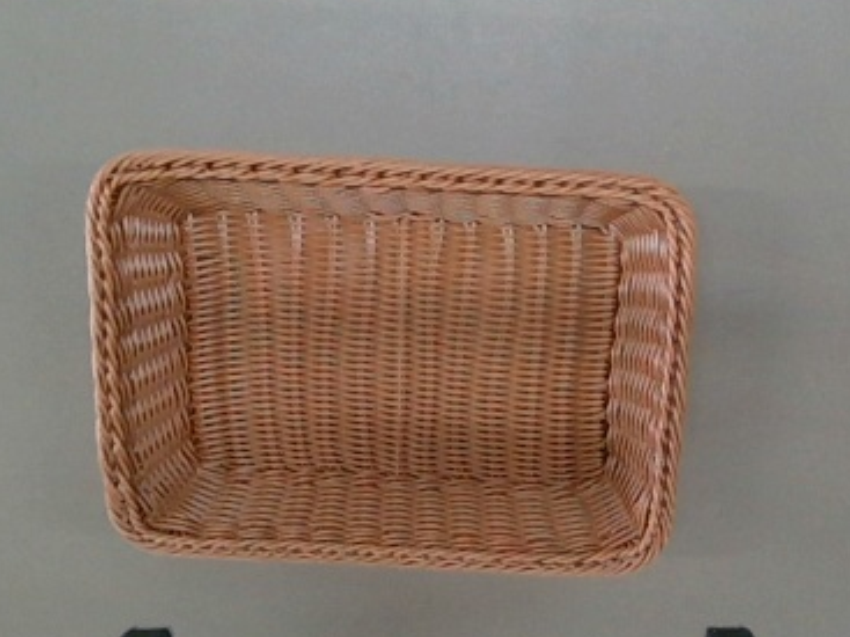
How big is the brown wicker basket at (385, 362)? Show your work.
Physical size ≈ 34.5 cm
Edges: (95, 347), (684, 379)
Apparent size = sqrt((684 - 95)^2 + (379 - 347)^2) = 590 px
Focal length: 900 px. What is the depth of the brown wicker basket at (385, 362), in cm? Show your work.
Depth = focal length * physical size / apparent size = 900 * 34.5 / 590 = 52.6 cm
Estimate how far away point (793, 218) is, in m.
0.564
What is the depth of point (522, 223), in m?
0.560
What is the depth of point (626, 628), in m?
0.626
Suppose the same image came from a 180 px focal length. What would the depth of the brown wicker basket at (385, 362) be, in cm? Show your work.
Depth = focal length * physical size / apparent size = 180 * 34.5 / 590 = 10.5 cm
